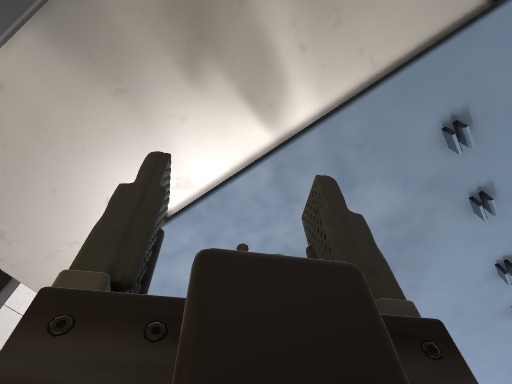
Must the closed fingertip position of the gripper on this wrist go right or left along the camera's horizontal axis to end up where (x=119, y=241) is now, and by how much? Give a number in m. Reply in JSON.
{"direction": "left", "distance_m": 0.033}

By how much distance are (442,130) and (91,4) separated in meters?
0.22

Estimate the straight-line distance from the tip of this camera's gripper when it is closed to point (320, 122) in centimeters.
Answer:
7.5

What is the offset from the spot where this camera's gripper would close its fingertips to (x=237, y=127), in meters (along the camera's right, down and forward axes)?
(-0.005, -0.039, 0.046)

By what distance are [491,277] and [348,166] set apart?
179 mm

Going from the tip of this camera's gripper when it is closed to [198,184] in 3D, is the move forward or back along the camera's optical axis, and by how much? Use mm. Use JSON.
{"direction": "forward", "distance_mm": 65}

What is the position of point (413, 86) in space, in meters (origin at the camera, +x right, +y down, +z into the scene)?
(0.094, -0.063, 0.189)

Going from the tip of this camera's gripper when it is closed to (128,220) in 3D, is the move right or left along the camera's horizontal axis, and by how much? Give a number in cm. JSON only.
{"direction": "left", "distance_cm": 3.4}

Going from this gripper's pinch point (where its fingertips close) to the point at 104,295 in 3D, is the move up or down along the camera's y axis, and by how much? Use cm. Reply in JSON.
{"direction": "down", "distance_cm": 2.4}

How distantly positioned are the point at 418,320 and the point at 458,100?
16.9 cm

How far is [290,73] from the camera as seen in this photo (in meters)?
0.19

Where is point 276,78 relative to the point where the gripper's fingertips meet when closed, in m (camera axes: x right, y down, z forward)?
(0.020, -0.066, 0.032)

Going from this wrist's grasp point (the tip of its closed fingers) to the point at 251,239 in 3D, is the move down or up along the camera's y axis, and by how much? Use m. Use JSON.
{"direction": "down", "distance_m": 0.038}

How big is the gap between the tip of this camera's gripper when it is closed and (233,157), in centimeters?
6.0

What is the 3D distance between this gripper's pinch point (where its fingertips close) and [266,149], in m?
0.06

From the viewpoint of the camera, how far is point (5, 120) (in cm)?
19.4

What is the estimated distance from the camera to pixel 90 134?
201mm

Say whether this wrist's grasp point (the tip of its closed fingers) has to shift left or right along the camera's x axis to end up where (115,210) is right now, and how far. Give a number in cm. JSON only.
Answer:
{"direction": "left", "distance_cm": 3.9}

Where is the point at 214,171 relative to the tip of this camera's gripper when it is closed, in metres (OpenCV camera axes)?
(-0.021, -0.012, 0.060)

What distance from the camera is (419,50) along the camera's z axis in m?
0.19
